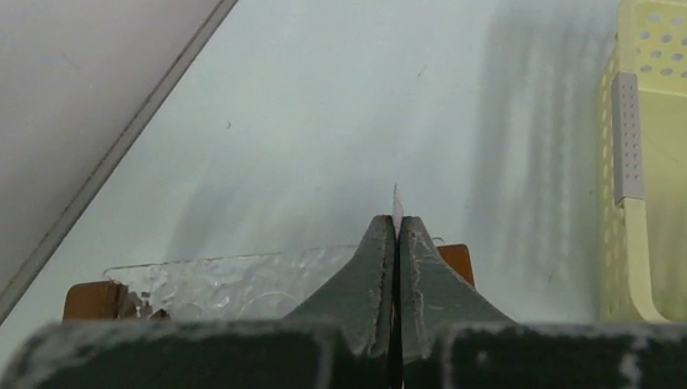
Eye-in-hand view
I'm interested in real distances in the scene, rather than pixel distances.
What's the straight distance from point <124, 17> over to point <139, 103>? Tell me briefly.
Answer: approx 7.3 cm
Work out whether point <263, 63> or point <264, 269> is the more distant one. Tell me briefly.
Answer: Point <263, 63> is the more distant one.
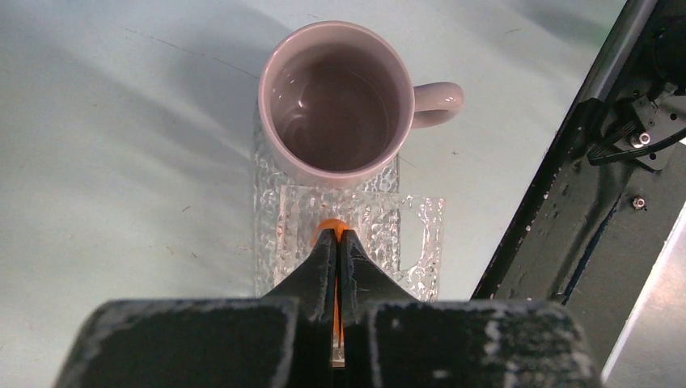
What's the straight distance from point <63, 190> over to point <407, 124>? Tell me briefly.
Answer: approx 26.8 cm
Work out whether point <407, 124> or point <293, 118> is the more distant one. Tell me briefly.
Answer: Point <293, 118> is the more distant one.
